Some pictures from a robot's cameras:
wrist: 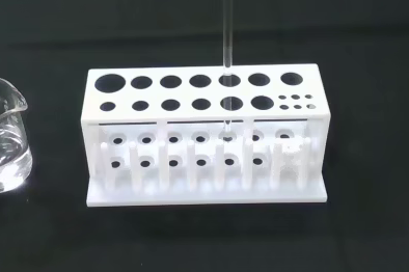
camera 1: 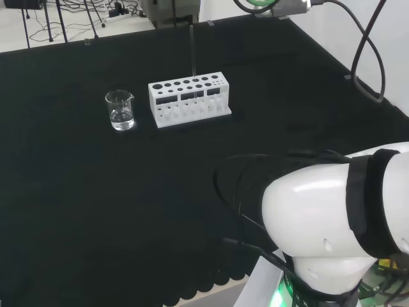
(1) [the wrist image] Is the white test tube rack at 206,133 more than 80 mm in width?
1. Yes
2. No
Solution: 1.
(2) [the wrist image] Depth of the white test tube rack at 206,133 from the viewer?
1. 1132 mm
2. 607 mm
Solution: 2.
